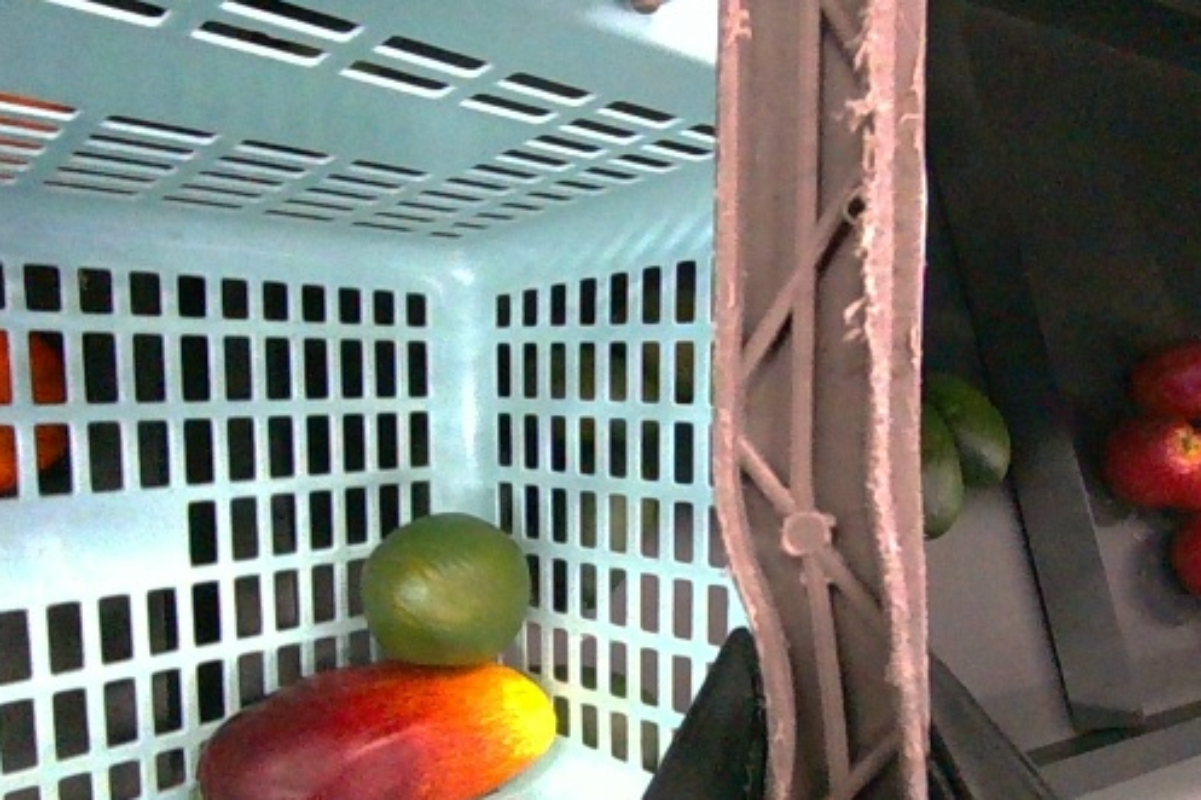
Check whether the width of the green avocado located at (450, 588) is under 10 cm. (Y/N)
Y.

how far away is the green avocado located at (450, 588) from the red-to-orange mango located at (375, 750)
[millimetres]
Just about 57 mm.

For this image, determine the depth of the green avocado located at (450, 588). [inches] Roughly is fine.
I'd estimate 13 in.

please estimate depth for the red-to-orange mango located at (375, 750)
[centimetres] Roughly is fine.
About 31 cm.

